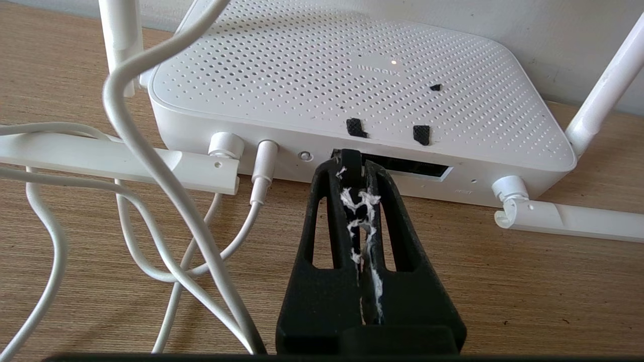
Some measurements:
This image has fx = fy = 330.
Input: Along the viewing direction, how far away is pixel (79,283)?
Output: 12 cm
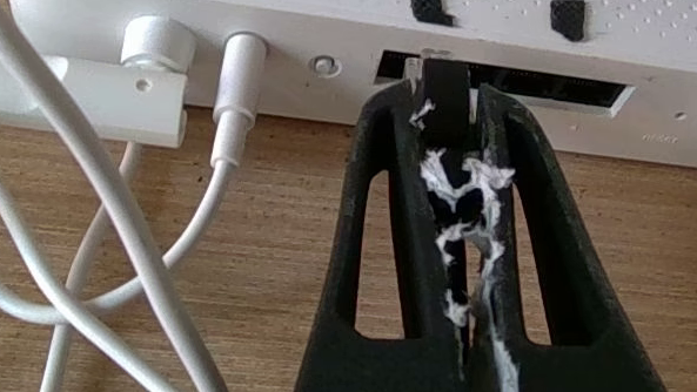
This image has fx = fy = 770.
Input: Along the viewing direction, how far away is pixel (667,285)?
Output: 17 cm
